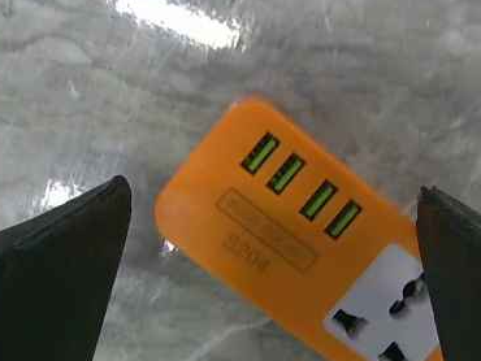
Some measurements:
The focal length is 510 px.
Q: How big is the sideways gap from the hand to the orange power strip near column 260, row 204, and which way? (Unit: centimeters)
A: left by 0.3
